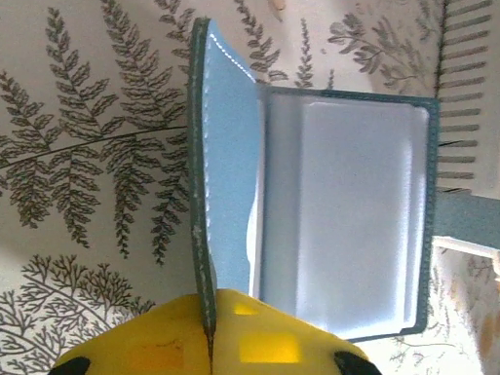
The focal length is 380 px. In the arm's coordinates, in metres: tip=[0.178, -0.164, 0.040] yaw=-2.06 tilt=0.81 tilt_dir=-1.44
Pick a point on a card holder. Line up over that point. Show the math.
Card holder: pixel (312, 181)
Spot straight below the gripper: (149, 285)
Offset right in the image ≈ 0.050 m
Offset up in the image ≈ 0.030 m
Image right, in the arm's axes = (cos(yaw), sin(yaw)) = (cos(-2.06), sin(-2.06)) = (-0.470, -0.883)
Image up, in the arm's axes = (-sin(yaw), cos(yaw)) = (0.883, -0.470)
Move = offset right × image right + offset up × image up = 0.050 × (-0.470, -0.883) + 0.030 × (0.883, -0.470) = (0.003, -0.058) m
New position = tip + move = (0.178, -0.164) + (0.003, -0.058) = (0.181, -0.222) m
Distance to move = √(0.003² + (-0.058)²) = 0.058 m
Lined up before the move (within 0.02 m)? 0.058 ≥ 0.02, so no
